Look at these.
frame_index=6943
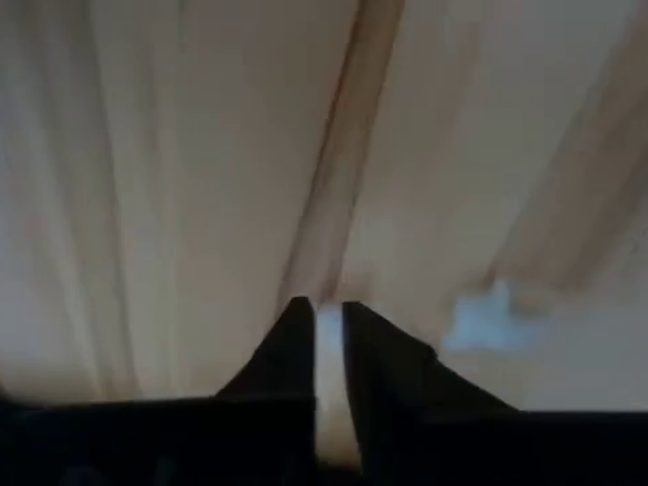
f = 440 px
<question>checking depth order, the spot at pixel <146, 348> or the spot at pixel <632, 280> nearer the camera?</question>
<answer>spot at pixel <632, 280></answer>
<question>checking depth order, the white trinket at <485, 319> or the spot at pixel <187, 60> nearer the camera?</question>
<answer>spot at pixel <187, 60></answer>
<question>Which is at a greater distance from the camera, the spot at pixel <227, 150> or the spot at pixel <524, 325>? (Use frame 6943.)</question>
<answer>spot at pixel <524, 325></answer>
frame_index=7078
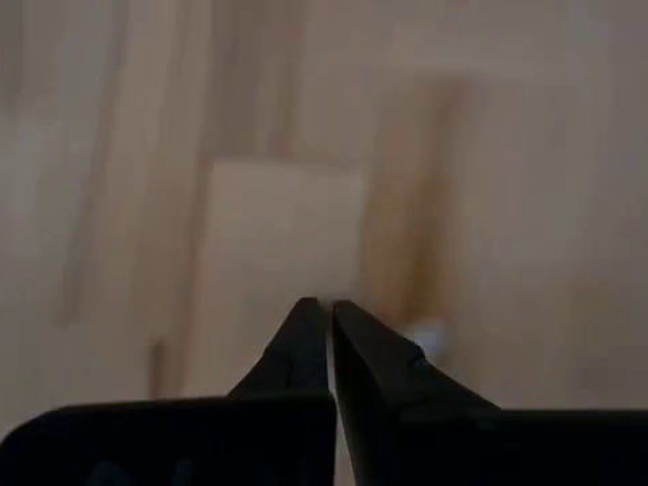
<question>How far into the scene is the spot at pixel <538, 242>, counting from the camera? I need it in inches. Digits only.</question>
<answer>4.1</answer>
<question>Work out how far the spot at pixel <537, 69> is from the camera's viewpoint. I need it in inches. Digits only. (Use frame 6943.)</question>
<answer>3.5</answer>
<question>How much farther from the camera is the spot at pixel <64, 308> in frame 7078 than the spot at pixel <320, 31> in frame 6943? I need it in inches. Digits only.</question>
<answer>1.0</answer>
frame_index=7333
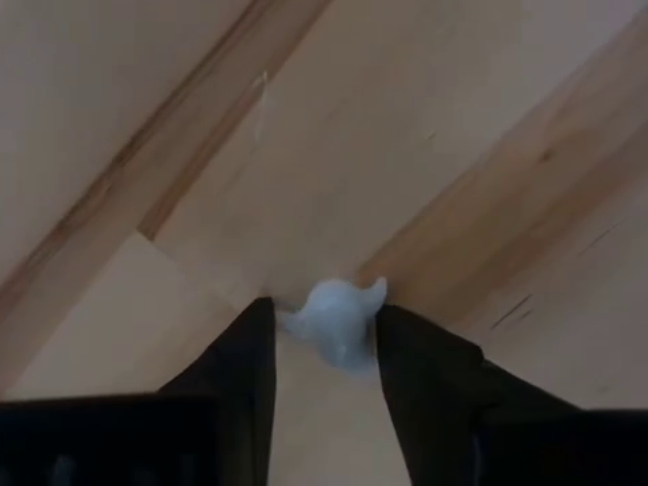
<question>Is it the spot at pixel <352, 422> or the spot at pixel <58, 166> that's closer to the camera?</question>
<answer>spot at pixel <58, 166></answer>
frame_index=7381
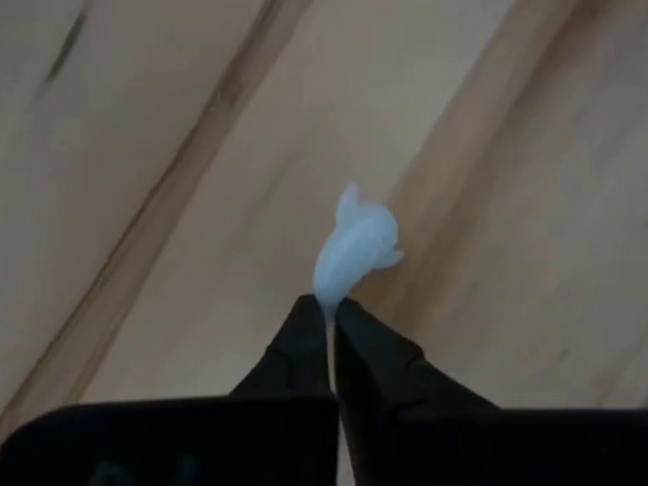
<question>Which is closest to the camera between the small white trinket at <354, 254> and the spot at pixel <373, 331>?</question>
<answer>spot at pixel <373, 331></answer>
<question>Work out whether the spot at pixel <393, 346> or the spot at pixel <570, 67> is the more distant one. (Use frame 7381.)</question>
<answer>spot at pixel <570, 67></answer>
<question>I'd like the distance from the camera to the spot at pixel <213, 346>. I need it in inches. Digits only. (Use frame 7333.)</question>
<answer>3.0</answer>
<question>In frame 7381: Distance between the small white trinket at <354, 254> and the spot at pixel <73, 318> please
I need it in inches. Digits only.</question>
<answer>3.0</answer>
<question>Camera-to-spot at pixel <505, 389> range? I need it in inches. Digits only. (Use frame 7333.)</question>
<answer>2.6</answer>
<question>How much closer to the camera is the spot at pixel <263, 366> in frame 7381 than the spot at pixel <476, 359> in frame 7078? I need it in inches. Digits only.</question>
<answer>1.4</answer>
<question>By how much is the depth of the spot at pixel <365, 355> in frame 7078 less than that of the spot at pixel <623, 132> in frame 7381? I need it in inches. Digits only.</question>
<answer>1.5</answer>
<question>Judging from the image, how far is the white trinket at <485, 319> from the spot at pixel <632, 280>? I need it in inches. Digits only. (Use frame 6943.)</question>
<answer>1.5</answer>
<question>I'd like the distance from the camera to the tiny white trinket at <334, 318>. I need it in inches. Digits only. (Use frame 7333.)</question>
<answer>4.0</answer>
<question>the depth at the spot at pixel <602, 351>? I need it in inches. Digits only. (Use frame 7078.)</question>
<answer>4.0</answer>
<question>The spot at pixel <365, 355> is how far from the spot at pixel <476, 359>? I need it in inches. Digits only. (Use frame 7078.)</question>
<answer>1.7</answer>
